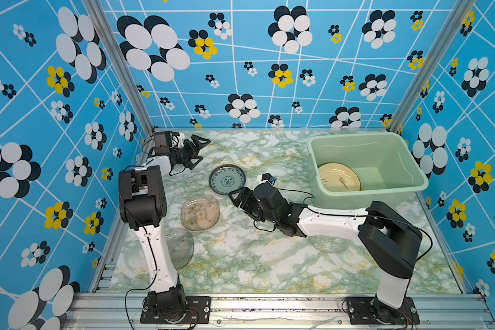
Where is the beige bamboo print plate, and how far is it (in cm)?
(335, 176), 101.3 cm
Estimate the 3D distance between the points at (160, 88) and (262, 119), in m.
0.482
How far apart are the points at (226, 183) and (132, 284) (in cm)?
46.2
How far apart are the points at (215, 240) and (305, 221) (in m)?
0.404
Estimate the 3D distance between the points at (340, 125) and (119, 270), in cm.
109.5
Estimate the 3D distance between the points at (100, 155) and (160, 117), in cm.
37.0
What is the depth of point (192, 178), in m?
1.057
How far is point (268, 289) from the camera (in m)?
0.793
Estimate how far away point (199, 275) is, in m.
0.817
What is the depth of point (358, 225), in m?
0.506
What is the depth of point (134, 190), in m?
0.628
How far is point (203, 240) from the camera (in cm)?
89.3
